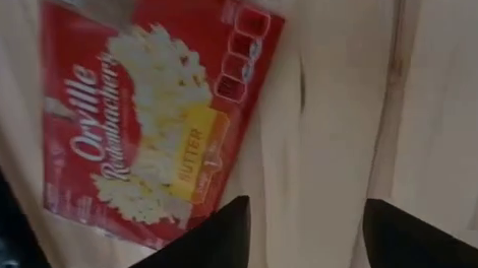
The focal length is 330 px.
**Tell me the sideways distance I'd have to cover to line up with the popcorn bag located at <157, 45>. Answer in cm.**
6.6 centimetres to the left.

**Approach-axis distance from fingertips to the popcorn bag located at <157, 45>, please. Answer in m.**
0.057 metres.

